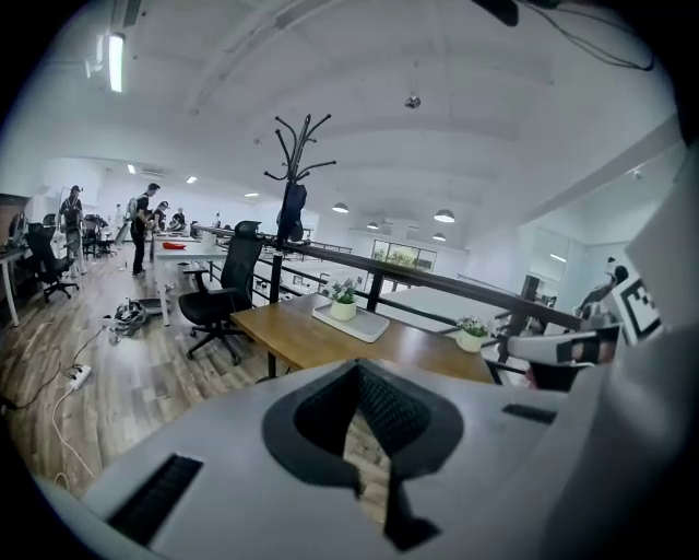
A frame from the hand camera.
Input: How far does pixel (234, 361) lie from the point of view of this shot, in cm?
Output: Pixel (234, 361) sits about 110 centimeters away.
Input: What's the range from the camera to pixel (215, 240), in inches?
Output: 71 inches or so.
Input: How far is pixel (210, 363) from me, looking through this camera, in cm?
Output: I'd estimate 102 centimeters.
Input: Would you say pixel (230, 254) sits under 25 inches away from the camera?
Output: No.
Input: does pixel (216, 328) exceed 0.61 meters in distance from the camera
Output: Yes.
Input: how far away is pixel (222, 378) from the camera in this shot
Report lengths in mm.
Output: About 935 millimeters from the camera.
